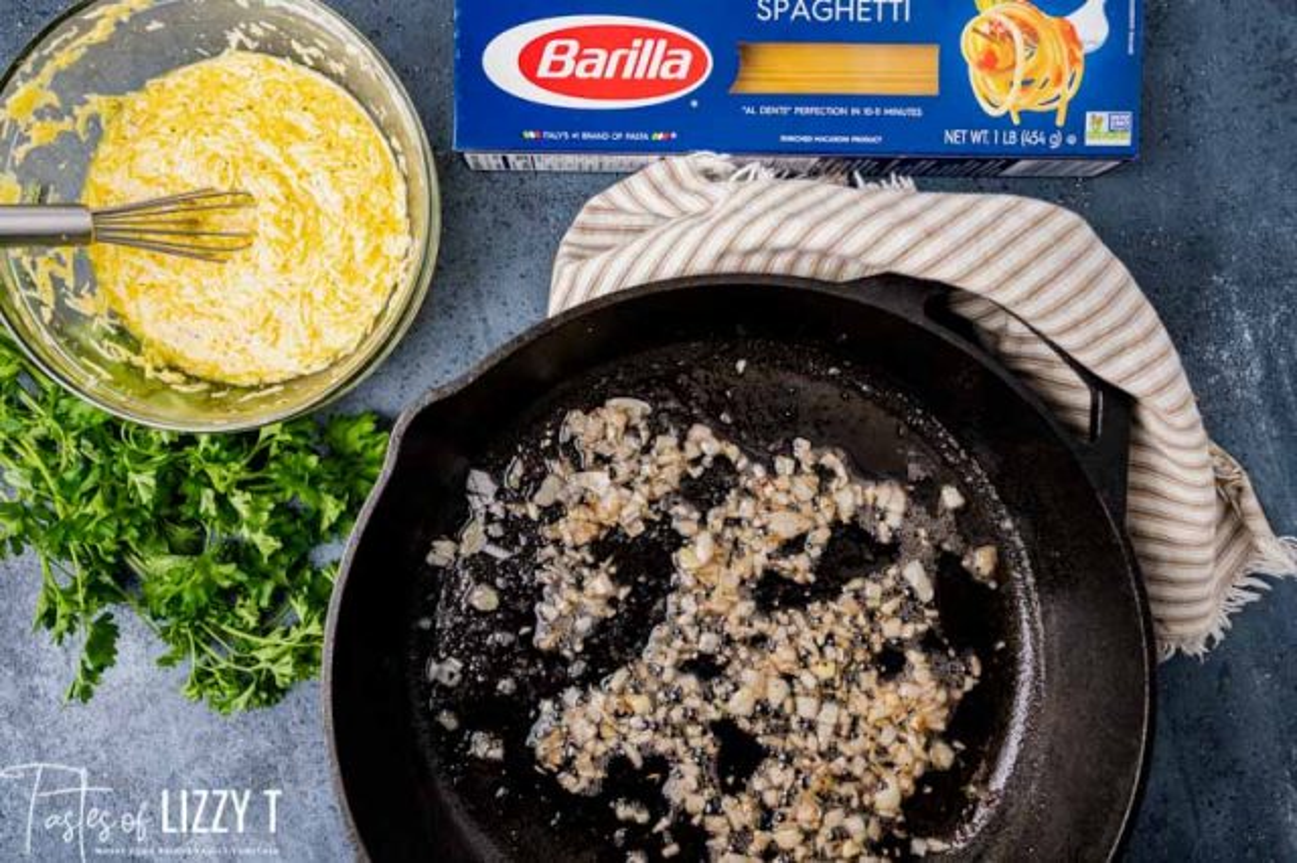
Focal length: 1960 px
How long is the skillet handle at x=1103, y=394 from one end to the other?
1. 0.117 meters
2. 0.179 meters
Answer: 1. 0.117 meters
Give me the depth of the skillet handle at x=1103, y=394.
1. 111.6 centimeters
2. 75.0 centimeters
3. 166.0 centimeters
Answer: 2. 75.0 centimeters
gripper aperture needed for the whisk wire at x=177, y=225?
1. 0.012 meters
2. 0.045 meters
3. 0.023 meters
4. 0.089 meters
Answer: 3. 0.023 meters
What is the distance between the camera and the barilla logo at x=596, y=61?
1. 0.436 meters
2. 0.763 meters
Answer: 2. 0.763 meters
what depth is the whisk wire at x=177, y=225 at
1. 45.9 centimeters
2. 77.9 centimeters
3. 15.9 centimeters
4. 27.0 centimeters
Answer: 2. 77.9 centimeters
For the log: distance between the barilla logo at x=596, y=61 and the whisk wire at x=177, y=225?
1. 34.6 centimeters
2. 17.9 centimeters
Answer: 2. 17.9 centimeters
